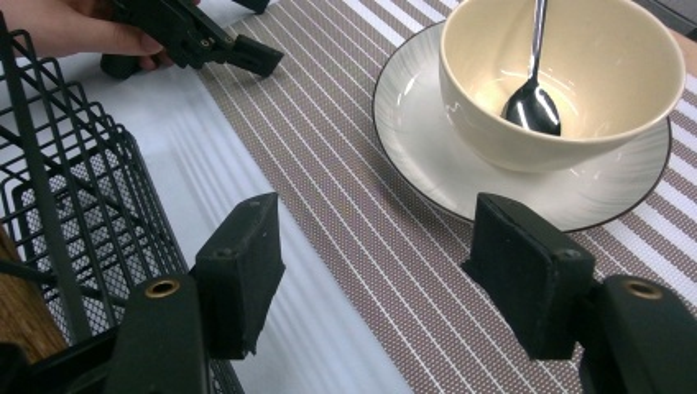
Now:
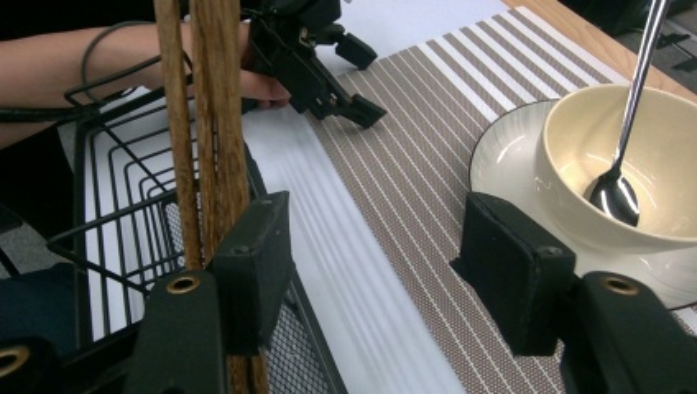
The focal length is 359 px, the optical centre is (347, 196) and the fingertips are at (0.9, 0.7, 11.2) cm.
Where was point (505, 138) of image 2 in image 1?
[415, 64]
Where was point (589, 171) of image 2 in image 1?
[506, 89]
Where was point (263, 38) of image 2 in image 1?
out of view
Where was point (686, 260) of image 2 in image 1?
[611, 170]
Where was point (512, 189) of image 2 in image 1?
[427, 120]
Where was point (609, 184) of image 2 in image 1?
[527, 99]
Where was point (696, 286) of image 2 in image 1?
[618, 197]
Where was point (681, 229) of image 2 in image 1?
[603, 133]
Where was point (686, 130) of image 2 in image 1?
[601, 25]
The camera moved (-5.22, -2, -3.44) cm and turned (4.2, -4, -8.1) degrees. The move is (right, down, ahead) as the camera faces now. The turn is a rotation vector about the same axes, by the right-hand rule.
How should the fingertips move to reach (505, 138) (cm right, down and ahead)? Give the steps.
In image 1: (415, 64)
Lens distortion: small
Without the rotation = (415, 64) rotated by (-4.2, 4, 8.1) degrees = (456, 104)
Disparity in x = 456 - 505 = -49 px
Pixels from centre = 456 - 347 = 109 px
Depth = (focal length · move right - pixels from centre · move ahead) / disparity = (359 · (-5.22) - 109 · (-3.44)) / (-49) = (-1873.98 - (-374.96)) / (-49) = -1499.02 / (-49) = 30.6 cm
Right of the camera = (x - centre x) · depth / focal length = (505 - 347) · 30.6 / 359 = 13.5 cm
Down from the camera = (y - centre y) · depth / focal length = (138 - 196) · 30.6 / 359 = -4.9 cm
From the fingertips = (right, down, depth) - fingertips = (13.5, -4.9, 30.6) - (0.9, 0.7, 11.2) = (12.6, -5.6, 19.4) cm
If I closed now, would that point be between the fingertips? no
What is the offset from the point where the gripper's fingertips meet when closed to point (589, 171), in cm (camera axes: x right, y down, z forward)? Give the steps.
In image 1: (506, 89)
Lens distortion: small
Without the rotation = (506, 89) rotated by (-4.2, 4, 8.1) degrees = (546, 139)
Disparity in x = 546 - 589 = -43 px
Pixels from centre = 546 - 347 = 199 px
Depth = (focal length · move right - pixels from centre · move ahead) / disparity = (359 · (-5.22) - 199 · (-3.44)) / (-43) = (-1873.98 - (-684.56)) / (-43) = -1189.42 / (-43) = 27.7 cm
Right of the camera ≈ 18.9 cm
Down from the camera ≈ -1.9 cm
From the fingertips = (right, down, depth) - fingertips = (18.9, -1.9, 27.7) - (0.9, 0.7, 11.2) = (18.0, -2.6, 16.5) cm
If I closed now, would that point be between the fingertips? no
